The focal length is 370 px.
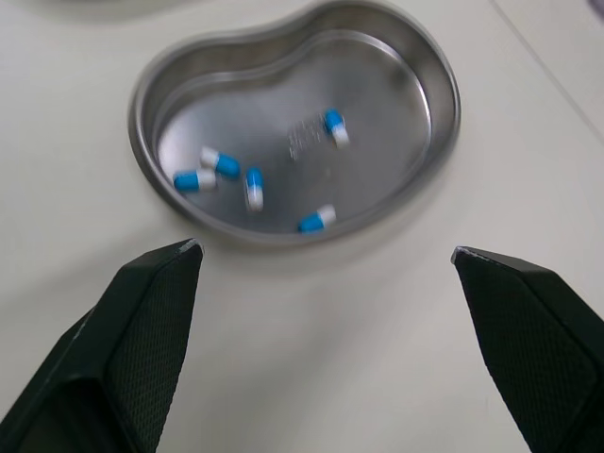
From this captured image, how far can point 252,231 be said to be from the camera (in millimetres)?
176

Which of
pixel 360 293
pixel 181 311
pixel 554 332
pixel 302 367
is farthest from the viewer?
pixel 360 293

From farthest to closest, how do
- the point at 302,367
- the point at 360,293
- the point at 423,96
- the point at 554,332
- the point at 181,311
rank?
the point at 423,96, the point at 360,293, the point at 302,367, the point at 181,311, the point at 554,332

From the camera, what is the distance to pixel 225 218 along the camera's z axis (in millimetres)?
174

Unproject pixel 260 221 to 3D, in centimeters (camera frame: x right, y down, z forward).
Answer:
(-1.9, -0.5, 18.0)

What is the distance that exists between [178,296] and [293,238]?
3.64 inches

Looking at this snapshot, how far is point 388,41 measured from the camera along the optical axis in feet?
0.73

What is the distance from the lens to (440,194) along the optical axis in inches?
8.47

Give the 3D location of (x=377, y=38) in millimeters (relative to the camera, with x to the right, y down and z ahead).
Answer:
(47, -117, 221)

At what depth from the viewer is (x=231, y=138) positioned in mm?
189

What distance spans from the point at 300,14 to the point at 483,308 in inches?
8.17

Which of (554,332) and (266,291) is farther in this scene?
(266,291)

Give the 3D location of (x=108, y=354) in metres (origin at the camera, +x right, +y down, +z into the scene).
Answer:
(-0.029, 0.019, 0.055)

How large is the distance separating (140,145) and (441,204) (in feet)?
0.53

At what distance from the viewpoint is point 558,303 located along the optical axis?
6.6 cm

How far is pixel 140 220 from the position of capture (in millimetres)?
165

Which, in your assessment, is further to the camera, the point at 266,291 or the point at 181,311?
the point at 266,291

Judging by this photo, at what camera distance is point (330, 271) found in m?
0.18

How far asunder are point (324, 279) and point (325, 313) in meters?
0.02

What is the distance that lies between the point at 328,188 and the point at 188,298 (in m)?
0.12

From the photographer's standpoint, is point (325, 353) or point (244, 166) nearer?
point (325, 353)

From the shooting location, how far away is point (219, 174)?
0.595ft

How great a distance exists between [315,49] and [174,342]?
0.18 metres
